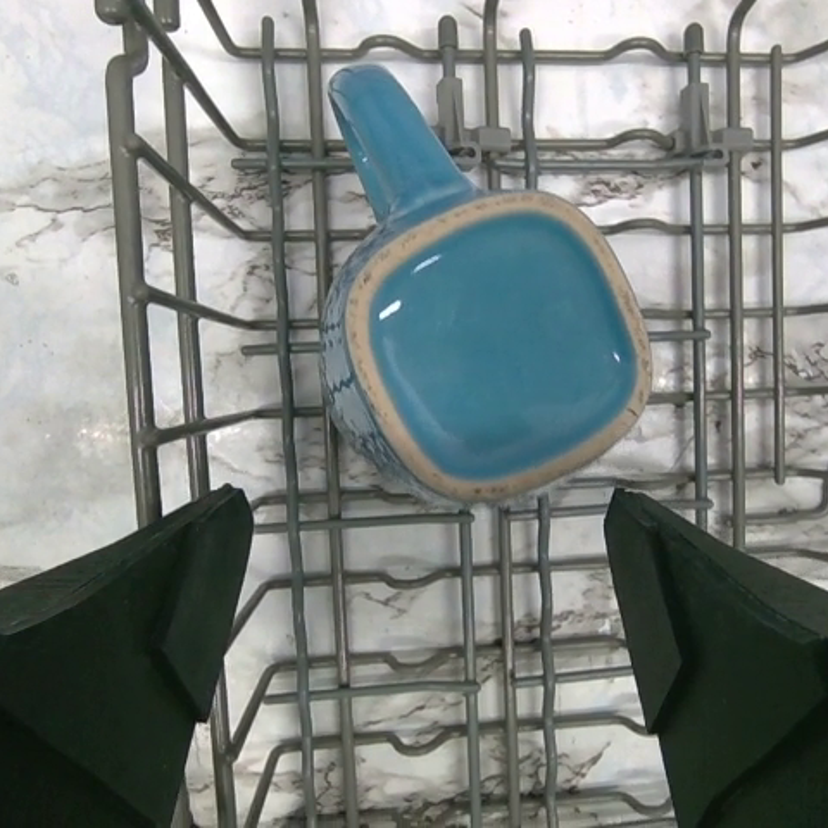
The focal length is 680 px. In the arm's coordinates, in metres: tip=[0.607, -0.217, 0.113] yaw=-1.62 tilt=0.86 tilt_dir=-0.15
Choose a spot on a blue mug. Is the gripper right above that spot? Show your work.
Blue mug: pixel (489, 352)
Going straight down, the gripper lands at: (410, 472)
Gap right in the picture ≈ 0.008 m
Gap up in the picture ≈ 0.031 m
Picture right, in the arm's axes = (cos(yaw), sin(yaw)) = (cos(-1.62), sin(-1.62)) = (-0.049, -0.999)
Picture up, in the arm's axes = (-sin(yaw), cos(yaw)) = (0.999, -0.049)
Move = gap right × picture right + gap up × picture up = 0.008 × (-0.049, -0.999) + 0.031 × (0.999, -0.049) = (0.031, -0.010) m
Target = tip + move = (0.607, -0.217) + (0.031, -0.010) = (0.638, -0.227) m
Length of the move = √(0.031² + (-0.010)²) = 0.033 m
Lined up (within 0.02 m)? 0.033 ≥ 0.02, so no
